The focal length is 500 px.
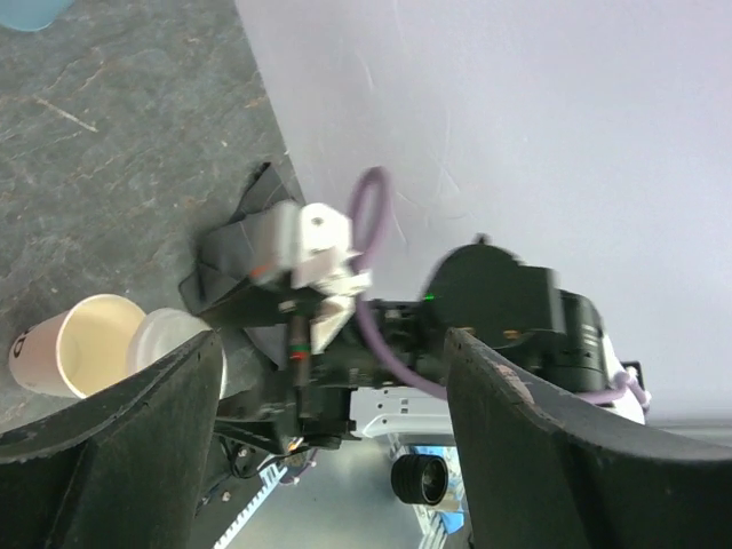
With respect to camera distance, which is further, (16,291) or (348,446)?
(348,446)

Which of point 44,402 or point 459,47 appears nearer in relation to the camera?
point 44,402

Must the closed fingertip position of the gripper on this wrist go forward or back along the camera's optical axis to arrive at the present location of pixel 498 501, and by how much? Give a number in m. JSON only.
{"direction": "back", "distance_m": 0.049}

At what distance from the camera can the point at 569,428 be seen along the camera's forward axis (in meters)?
0.078

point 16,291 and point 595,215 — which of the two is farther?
point 595,215

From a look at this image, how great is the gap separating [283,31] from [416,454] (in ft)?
2.643

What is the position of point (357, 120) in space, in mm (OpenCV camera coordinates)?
(-15, -251, 808)

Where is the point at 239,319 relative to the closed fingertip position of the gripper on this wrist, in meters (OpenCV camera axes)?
(-0.086, 0.016, 0.225)

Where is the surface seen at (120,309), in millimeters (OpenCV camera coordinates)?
(-204, 29, 398)

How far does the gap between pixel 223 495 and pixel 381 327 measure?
419mm

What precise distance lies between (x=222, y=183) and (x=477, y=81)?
0.393 metres

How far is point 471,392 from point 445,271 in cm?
13.6

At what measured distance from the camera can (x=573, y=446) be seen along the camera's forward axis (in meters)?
0.069

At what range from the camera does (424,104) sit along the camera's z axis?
759mm

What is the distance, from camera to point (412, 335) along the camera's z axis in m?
0.291

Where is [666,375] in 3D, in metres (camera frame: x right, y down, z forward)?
(0.451, 0.152, 0.766)

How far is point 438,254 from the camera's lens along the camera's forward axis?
83.9 centimetres

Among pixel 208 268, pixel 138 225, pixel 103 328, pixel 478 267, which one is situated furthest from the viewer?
pixel 208 268

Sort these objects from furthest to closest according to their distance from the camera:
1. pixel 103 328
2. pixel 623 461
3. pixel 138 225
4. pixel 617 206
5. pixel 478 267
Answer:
pixel 617 206 > pixel 138 225 > pixel 103 328 > pixel 478 267 > pixel 623 461

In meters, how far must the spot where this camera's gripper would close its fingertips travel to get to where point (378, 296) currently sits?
0.768

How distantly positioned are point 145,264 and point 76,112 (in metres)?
0.178

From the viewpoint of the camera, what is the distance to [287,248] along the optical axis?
23.3 cm

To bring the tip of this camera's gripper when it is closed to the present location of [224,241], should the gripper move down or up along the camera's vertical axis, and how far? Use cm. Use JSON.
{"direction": "up", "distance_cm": 6.0}

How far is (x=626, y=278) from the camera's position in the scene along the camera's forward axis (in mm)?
739

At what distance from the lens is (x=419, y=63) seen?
74.0 centimetres

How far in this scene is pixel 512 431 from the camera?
0.300 feet

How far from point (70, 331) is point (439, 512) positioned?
0.951 meters
